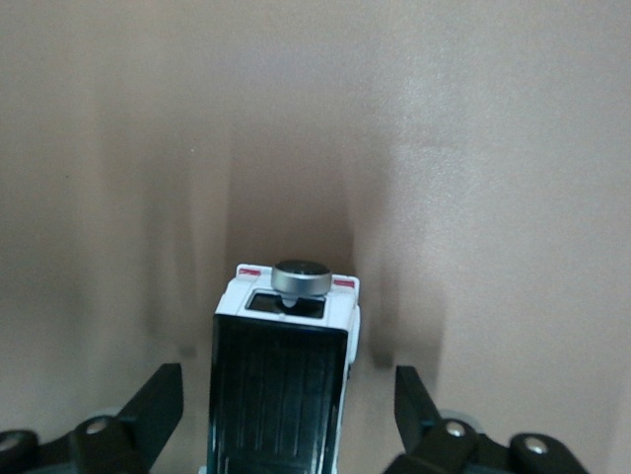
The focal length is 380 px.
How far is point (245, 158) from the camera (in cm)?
15.9
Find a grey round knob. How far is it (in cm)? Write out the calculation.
Location: (301, 277)
Endpoints: (271, 278), (330, 278)
Size in the image = 330 − 271 = 59 px
Actual size ≈ 2.0 cm
Distance = focal length × actual size ÷ size in the image = 380 × 2.0 ÷ 59 = 12.9 cm
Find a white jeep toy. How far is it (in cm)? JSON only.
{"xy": [282, 371], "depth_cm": 11.9}
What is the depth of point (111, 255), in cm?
17.0
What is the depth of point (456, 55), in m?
0.147
